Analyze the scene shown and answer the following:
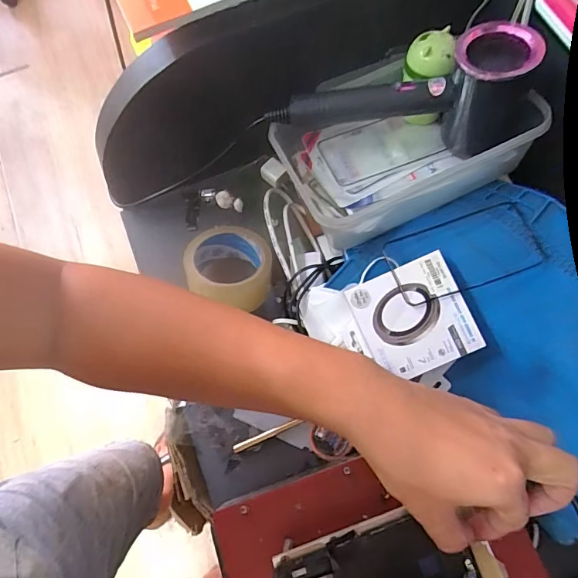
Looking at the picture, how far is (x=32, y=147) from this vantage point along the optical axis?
1613mm

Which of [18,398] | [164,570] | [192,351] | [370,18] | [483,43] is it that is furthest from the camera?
[18,398]

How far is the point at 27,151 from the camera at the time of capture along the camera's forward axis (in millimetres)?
1618

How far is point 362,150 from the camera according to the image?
483 millimetres

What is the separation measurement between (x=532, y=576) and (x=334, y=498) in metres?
0.182

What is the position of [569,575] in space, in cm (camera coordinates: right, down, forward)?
(27.6, 28.2, 42.3)

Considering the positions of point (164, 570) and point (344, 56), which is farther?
point (164, 570)

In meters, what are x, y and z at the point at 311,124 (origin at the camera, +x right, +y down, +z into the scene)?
(0.025, -0.178, 0.464)

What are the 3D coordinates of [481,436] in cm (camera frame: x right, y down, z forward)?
(12.1, 9.3, 27.1)

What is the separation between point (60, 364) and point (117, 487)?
39.5 cm

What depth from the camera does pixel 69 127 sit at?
161.4 cm

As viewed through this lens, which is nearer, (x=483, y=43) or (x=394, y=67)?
(x=483, y=43)

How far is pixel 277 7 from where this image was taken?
1.334 feet

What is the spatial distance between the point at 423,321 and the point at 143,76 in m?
0.361

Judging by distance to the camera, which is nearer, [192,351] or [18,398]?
[192,351]

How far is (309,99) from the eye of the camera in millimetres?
433

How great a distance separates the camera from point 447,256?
459 mm

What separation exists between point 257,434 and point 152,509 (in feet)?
1.151

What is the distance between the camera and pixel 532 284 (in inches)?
17.22

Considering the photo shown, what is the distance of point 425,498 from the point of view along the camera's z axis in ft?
0.888

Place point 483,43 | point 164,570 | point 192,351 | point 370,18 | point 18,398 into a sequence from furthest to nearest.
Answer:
point 18,398
point 164,570
point 370,18
point 483,43
point 192,351

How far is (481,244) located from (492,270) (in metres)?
0.029

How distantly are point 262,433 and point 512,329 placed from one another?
289mm
